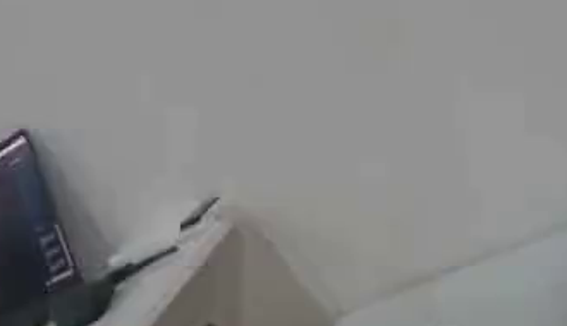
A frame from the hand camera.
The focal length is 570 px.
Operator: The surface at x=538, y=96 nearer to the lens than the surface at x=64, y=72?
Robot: Yes.
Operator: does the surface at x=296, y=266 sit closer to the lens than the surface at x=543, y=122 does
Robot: No.
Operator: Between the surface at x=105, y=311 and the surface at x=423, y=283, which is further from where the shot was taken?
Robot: surface at x=423, y=283
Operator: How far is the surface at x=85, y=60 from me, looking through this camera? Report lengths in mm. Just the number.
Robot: 797
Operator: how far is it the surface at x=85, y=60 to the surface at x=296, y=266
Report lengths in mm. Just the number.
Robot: 411
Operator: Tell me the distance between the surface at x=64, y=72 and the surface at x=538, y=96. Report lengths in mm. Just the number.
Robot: 627
